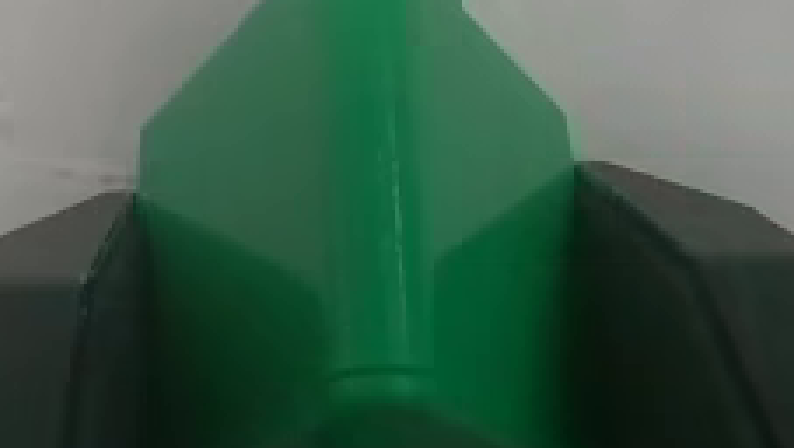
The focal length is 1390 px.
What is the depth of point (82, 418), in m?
0.069
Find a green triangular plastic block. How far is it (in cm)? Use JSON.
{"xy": [358, 173], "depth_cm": 7.5}
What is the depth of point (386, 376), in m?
0.069
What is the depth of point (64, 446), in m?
0.066
